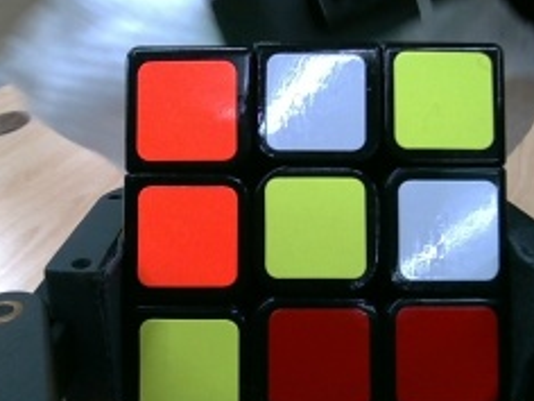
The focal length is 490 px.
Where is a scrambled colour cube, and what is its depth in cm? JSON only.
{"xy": [315, 236], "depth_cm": 7.7}
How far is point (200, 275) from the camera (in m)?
0.078
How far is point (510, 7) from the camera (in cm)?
10.8
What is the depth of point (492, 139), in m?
0.076
